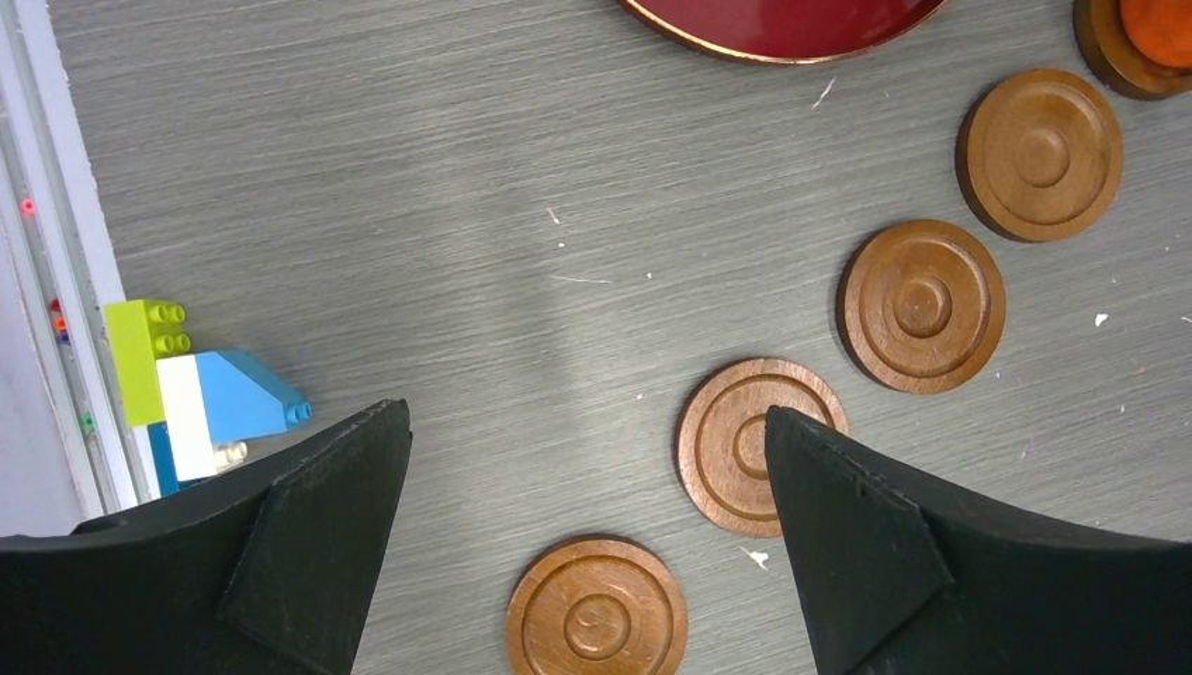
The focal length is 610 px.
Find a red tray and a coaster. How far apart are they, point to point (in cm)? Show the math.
Red tray: at (776, 31), depth ≈ 36.9 cm
Coaster: at (759, 383), depth ≈ 36.9 cm
Difference across the image ≈ 21.5 cm
Depth difference = 36.9 - 36.9 = 0.0 cm
Distance = √(difference across the image² + depth difference²) = √(21.5² + 0.0²) = 21.5 cm
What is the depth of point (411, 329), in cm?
35.3
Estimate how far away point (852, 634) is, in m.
0.099
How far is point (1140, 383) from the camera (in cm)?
40.7
